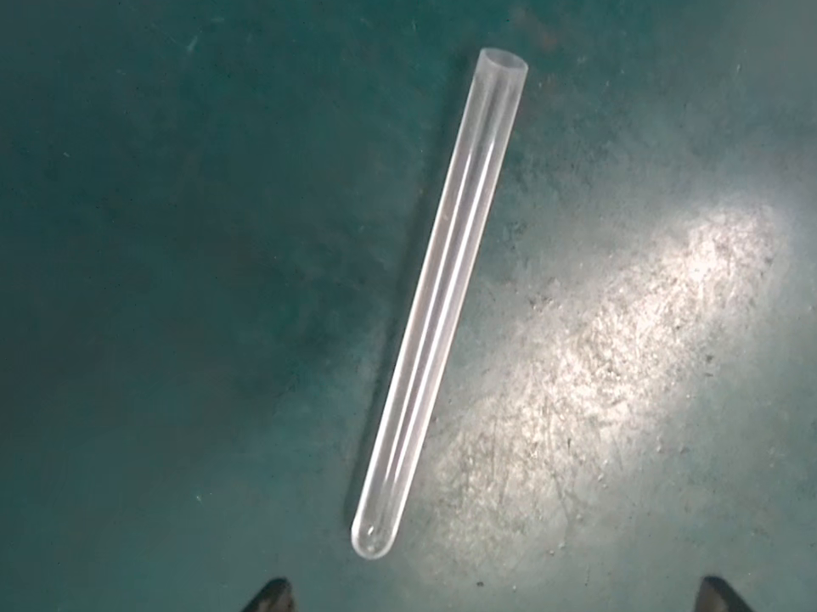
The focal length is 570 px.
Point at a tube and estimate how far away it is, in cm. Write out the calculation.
Location: (499, 71)
Endpoints: (367, 558), (506, 52)
Size in pixels = √((506 − 367)² + (558 − 52)²) = 525 px
Real size ≈ 16.0 cm
Depth = focal length × real size ÷ size in pixels = 570 × 16.0 ÷ 525 = 17.4 cm
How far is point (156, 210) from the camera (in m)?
0.163
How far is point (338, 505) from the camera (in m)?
0.185
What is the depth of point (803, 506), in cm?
22.9
